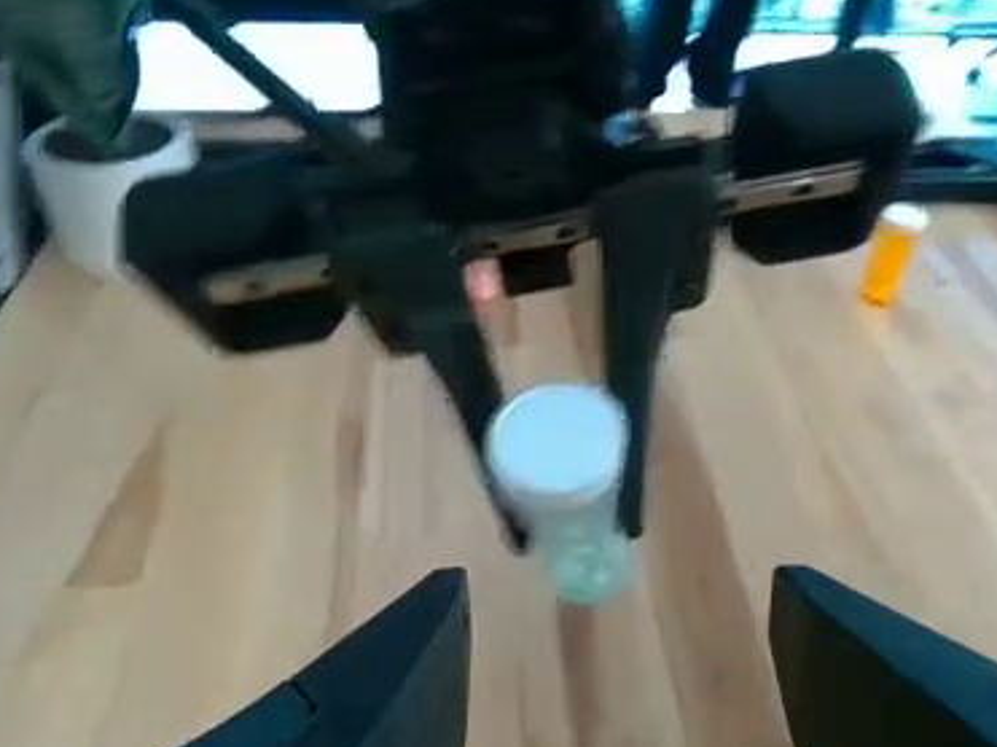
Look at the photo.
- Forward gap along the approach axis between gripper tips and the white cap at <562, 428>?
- Roughly 7.3 centimeters ahead of the tips.
